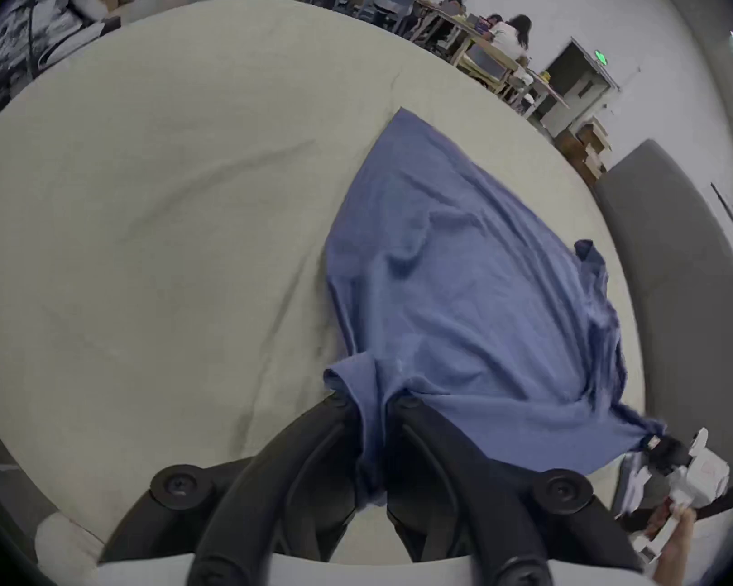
Judging by eye, the spot at (352, 98) is 319 millimetres from the camera.
Between the spot at (294, 399) and the spot at (371, 117), the one lying at greater depth is the spot at (371, 117).
The z-distance from the camera to the spot at (214, 409) is 140 millimetres.
From the viewpoint of this photo, the spot at (455, 133) is 404 millimetres away.
Judging by eye, the spot at (528, 76) is 2014 millimetres from the camera.
The scene depth at the spot at (206, 345) is 151 millimetres.
Taking depth into account, the spot at (371, 117) and the spot at (214, 409) are 388 millimetres apart.
